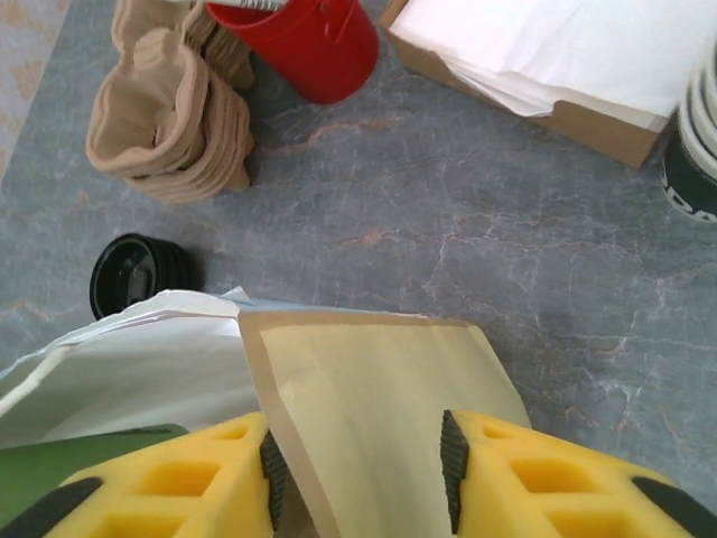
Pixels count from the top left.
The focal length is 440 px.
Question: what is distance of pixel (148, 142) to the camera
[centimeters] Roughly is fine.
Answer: 37 centimeters

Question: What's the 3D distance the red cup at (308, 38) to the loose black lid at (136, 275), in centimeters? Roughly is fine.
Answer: 27 centimeters

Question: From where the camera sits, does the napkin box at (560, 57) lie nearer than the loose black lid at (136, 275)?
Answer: yes

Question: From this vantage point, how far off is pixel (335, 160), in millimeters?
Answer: 389 millimeters

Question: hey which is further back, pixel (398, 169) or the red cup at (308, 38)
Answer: pixel (398, 169)

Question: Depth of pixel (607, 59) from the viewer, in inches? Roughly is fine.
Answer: 10 inches

